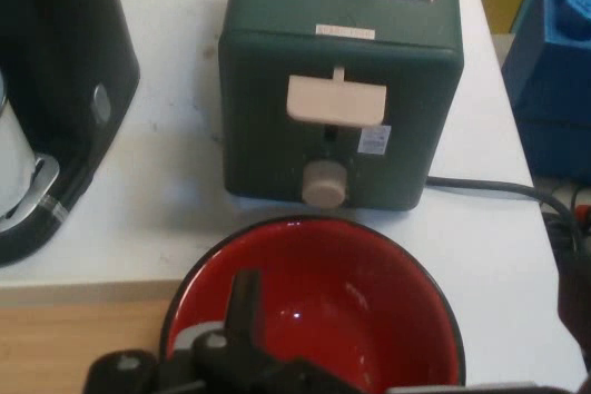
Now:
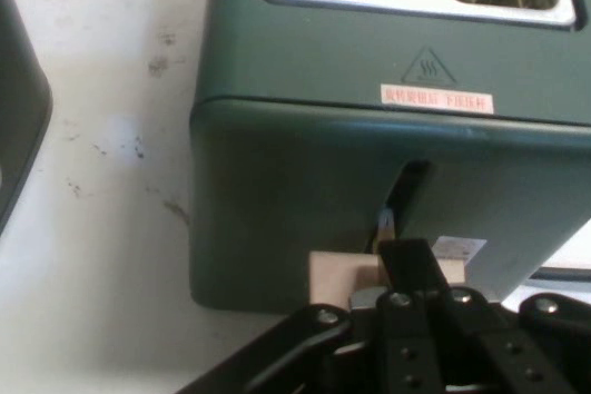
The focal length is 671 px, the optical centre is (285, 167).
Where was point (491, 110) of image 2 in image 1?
[373, 38]
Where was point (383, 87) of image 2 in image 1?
[317, 25]
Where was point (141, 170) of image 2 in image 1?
[196, 116]
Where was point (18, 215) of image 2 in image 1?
[118, 140]
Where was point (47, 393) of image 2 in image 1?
[134, 239]
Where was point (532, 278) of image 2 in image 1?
[457, 188]
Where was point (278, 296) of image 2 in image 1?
[278, 182]
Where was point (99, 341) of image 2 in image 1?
[167, 213]
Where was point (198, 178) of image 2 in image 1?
[224, 83]
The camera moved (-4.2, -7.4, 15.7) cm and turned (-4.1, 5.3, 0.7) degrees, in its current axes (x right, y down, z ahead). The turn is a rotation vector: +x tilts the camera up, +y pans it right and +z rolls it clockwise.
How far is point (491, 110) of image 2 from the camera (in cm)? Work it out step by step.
In image 1: (373, 38)
Lens distortion: small
Corrected for the turn = (373, 38) rotated by (4.1, -5.3, -0.7) degrees = (309, -12)
Parallax in x = 309 - 491 = -182 px
Pixels from centre = 309 - 285 = 24 px
Depth = (focal length × move right - pixels from centre × move ahead) / parallax = (671 × (-4.2) - 24 × 15.7) / (-182) = (-2818.2 - 376.8) / (-182) = -3195 / (-182) = 17.6 cm
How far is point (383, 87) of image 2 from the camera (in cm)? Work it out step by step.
In image 1: (317, 25)
Lens distortion: small
Corrected for the turn = (317, 25) rotated by (4.1, -5.3, -0.7) degrees = (253, -26)
Parallax in x = 253 - 383 = -130 px
Pixels from centre = 253 - 285 = -32 px
Depth = (focal length × move right - pixels from centre × move ahead) / parallax = (671 × (-4.2) - (-32) × 15.7) / (-130) = (-2818.2 - (-502.4)) / (-130) = -2315.8 / (-130) = 17.8 cm
